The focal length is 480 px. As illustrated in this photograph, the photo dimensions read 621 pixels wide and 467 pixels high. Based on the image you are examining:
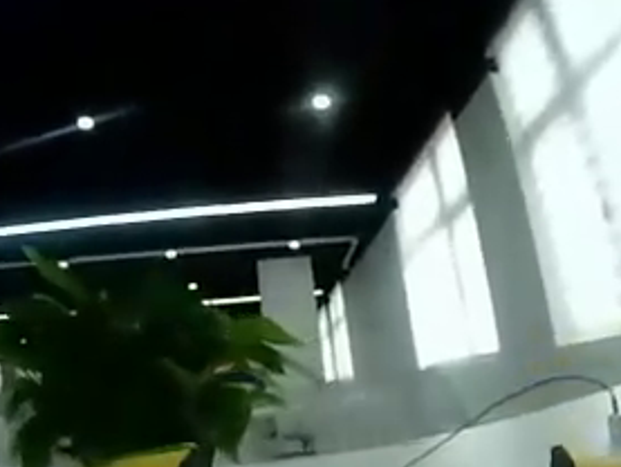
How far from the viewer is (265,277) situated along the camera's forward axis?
18.770 feet

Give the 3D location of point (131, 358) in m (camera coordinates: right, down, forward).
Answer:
(-0.161, 0.106, 0.387)

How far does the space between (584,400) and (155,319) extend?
1.17m

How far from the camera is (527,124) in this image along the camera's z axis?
2371 millimetres

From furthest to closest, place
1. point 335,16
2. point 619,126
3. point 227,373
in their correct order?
1. point 335,16
2. point 619,126
3. point 227,373

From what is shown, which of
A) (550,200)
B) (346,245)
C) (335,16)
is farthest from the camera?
(346,245)

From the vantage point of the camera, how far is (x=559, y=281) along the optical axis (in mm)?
2140

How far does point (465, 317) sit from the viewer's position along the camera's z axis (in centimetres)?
326.2

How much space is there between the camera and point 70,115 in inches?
118.37

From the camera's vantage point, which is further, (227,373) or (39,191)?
(39,191)

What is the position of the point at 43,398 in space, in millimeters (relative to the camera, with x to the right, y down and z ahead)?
(-246, 141, 360)

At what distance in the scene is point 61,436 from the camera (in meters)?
0.34

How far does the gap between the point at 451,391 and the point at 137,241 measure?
139.19 inches

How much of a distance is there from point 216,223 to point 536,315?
11.234 feet

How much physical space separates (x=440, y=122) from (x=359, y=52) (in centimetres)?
103.4

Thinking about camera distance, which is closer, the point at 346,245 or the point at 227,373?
the point at 227,373

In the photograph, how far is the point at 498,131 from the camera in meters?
2.68

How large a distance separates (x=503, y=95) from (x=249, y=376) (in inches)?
103.03

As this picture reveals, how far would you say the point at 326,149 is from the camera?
3892 millimetres

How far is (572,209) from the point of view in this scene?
6.638ft

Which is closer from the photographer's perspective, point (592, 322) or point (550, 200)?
point (592, 322)

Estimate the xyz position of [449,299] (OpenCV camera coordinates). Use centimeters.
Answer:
(107.4, 51.1, 354.1)

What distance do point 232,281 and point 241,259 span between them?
317mm
